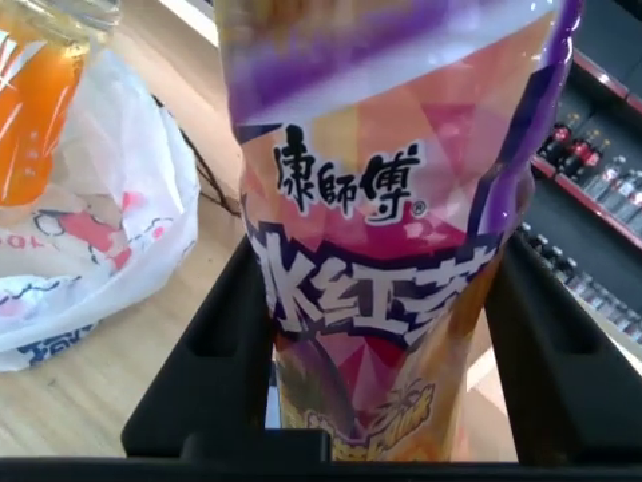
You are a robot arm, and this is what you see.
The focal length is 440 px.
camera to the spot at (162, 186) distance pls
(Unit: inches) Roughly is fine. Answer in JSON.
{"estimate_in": 15}
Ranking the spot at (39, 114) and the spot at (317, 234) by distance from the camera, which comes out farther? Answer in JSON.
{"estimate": "spot at (39, 114)"}
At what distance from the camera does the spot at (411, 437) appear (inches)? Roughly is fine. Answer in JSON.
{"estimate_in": 4}
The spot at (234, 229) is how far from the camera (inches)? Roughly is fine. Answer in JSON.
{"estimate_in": 21}
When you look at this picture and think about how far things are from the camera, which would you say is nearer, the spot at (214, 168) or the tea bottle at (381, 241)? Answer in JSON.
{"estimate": "tea bottle at (381, 241)"}
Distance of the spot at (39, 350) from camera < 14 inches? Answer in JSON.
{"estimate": true}
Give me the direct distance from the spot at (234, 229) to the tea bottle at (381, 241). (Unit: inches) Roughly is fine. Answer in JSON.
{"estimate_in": 19}
